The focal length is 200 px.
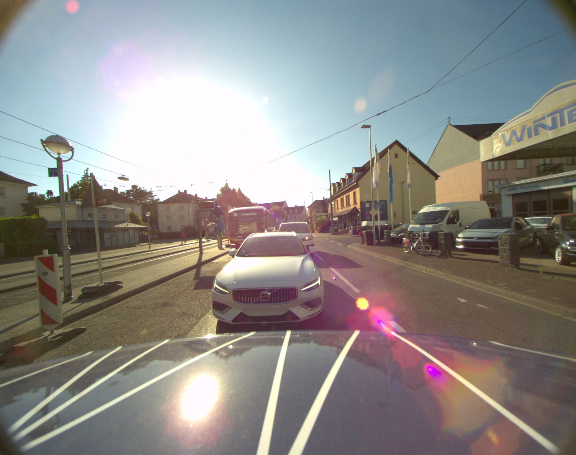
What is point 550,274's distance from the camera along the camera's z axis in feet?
18.6

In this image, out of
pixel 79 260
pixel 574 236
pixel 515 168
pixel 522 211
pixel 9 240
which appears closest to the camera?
pixel 574 236

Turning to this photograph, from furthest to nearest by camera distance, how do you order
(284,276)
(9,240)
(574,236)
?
1. (9,240)
2. (574,236)
3. (284,276)

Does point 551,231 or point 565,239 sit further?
point 551,231

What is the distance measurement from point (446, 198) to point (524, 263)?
3559 cm

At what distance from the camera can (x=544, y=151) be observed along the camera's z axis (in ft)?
23.0

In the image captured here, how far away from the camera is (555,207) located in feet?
55.2

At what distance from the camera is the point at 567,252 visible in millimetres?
5594

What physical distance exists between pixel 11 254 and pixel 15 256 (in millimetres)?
324

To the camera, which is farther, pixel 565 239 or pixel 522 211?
pixel 522 211

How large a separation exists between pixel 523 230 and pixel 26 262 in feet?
100

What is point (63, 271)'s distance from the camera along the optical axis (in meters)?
10.8

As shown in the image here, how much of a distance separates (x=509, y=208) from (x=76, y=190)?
7332 cm

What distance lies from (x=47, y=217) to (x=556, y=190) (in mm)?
48044

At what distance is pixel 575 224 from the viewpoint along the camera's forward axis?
6137mm

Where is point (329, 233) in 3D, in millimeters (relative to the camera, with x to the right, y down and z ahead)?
(7265, 640, 36780)

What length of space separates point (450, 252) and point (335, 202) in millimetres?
34038

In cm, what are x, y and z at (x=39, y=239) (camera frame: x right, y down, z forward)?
(-2402, 96, 1942)

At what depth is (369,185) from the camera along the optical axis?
1133 inches

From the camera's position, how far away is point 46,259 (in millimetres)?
16482

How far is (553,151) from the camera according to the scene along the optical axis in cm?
699

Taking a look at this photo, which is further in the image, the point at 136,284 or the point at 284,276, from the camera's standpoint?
the point at 136,284

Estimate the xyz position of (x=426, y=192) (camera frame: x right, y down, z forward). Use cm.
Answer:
(1976, -529, 2909)
